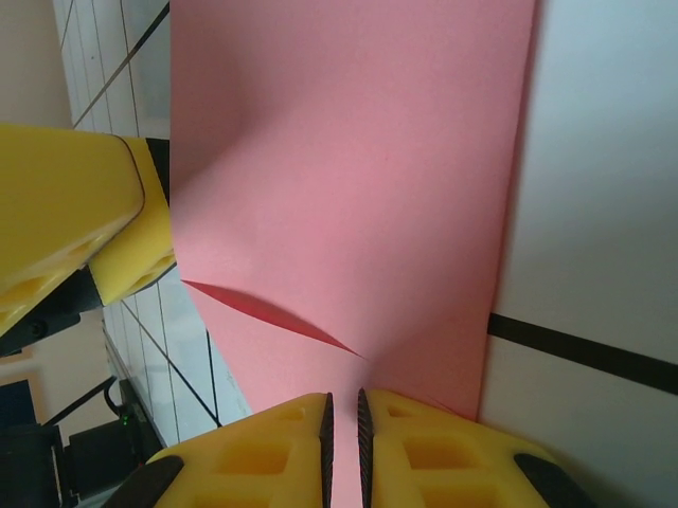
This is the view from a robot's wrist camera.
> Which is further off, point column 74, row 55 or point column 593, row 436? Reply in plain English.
Point column 74, row 55 is deeper.
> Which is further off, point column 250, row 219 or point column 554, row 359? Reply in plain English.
Point column 250, row 219 is deeper.
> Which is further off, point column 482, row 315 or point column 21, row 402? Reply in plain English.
Point column 21, row 402 is deeper.
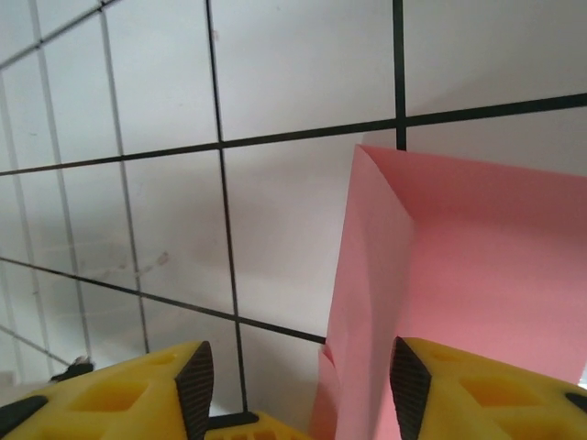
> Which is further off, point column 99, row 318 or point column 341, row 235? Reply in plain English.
Point column 99, row 318 is deeper.
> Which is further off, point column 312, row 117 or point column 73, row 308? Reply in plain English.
Point column 73, row 308 is deeper.
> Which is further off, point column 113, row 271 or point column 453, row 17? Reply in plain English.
Point column 113, row 271 is deeper.
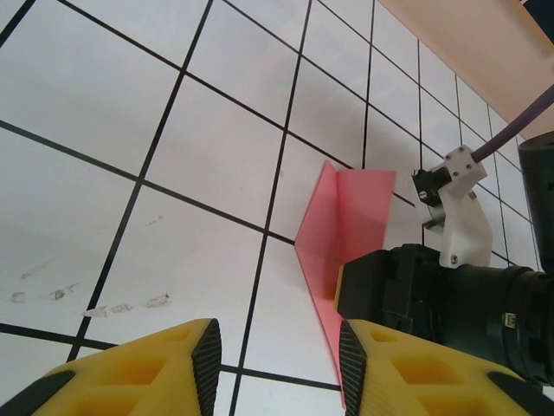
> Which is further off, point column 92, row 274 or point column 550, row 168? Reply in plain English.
Point column 92, row 274 is deeper.
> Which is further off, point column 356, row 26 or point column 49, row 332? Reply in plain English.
Point column 356, row 26 is deeper.
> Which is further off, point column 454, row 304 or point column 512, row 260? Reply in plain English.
Point column 512, row 260 is deeper.
